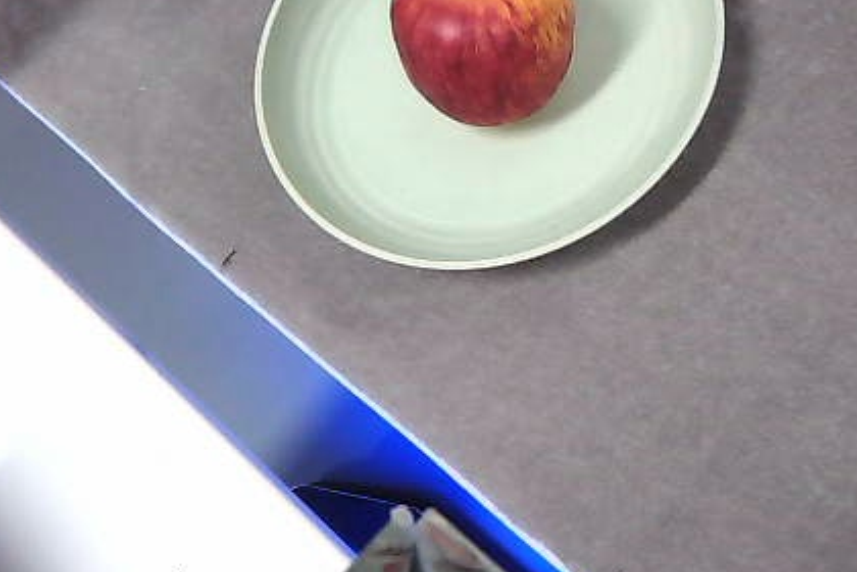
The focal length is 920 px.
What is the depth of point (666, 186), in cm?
37.8
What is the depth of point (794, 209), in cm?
36.1
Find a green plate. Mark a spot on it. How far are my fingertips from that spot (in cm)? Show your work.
Where the fingertips would meet: at (415, 542), depth ~ 13.4 cm
Green plate: at (411, 184), depth ~ 40.2 cm
Ahead = object depth - fingertip depth = 40.2 - 13.4 = 26.8 cm
Right of the fingertips ~ -0.2 cm
Down from the fingertips ~ -10.5 cm
Distance = sqrt(ahead**2 + right**2 + down**2) = sqrt(26.8**2 + (-0.2)**2 + (-10.5)**2) = 28.8 cm
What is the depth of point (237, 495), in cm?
38.3
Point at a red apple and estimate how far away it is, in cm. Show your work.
Position in the image: (484, 21)
Edge pixels: (392, 24), (574, 24)
Apparent size = 574 - 392 = 182 px
True size ~ 7.0 cm
Depth = focal length * true size / apparent size = 920 * 7.0 / 182 = 35.4 cm
